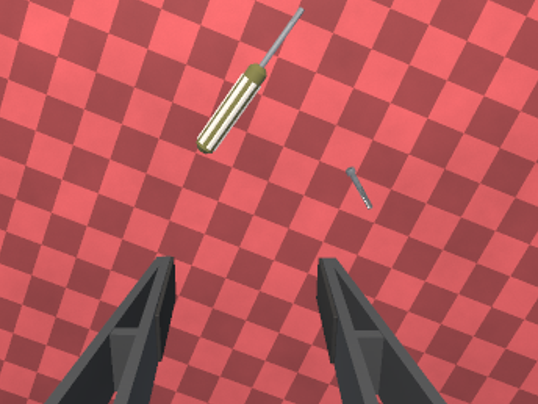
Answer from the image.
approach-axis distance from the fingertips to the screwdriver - 9.0 inches.
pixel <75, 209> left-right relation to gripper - Left.
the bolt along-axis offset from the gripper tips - 9.2 inches.
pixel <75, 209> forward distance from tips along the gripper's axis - 9.5 inches.
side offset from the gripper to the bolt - Right: 2.9 inches.
